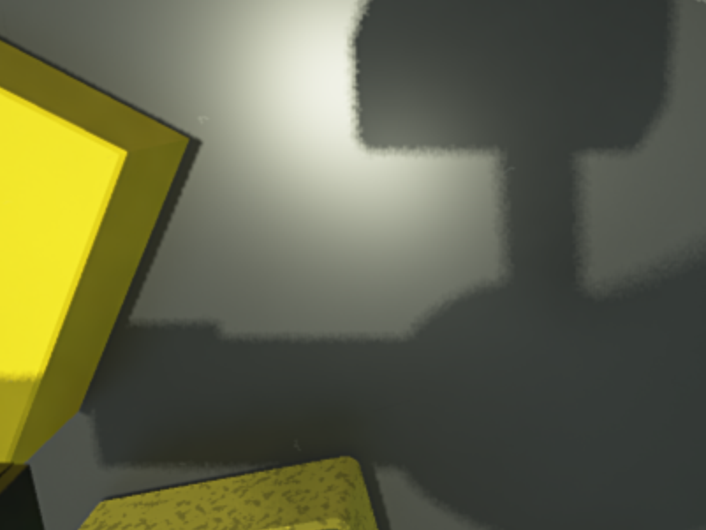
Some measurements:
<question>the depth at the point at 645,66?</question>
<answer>About 116 mm</answer>
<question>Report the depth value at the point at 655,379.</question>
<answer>About 132 mm</answer>
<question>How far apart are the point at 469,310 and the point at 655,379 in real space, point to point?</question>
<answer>About 44 mm</answer>
